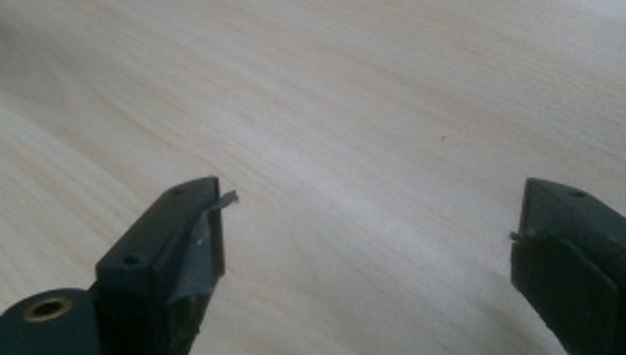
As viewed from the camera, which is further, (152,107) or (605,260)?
(152,107)

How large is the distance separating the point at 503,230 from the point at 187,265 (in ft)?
0.29

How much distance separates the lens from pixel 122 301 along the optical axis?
0.07 m

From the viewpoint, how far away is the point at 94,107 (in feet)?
0.61

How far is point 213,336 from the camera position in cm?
13.3

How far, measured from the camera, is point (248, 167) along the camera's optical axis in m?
0.16

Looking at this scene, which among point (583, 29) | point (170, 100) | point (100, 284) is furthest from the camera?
point (170, 100)

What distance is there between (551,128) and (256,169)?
0.305 ft

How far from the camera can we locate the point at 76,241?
158 mm

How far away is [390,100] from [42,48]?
15.8 cm

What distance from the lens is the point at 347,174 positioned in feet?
0.49

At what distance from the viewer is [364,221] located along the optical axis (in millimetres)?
139

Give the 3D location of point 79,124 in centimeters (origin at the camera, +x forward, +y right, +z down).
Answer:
(18.3, -9.0, -2.0)

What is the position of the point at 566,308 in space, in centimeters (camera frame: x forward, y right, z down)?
(7.7, 4.3, 2.2)

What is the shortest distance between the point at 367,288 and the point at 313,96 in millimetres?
71

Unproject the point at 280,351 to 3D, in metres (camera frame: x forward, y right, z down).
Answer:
(0.127, -0.009, 0.047)

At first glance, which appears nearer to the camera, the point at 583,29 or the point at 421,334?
the point at 421,334

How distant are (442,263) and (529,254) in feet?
0.13

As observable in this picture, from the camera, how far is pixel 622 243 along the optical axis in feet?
0.22

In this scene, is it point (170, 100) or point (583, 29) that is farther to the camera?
point (170, 100)

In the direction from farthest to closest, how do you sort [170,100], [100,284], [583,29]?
[170,100]
[583,29]
[100,284]

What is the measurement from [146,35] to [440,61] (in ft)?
0.40

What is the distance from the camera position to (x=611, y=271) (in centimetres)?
6.7
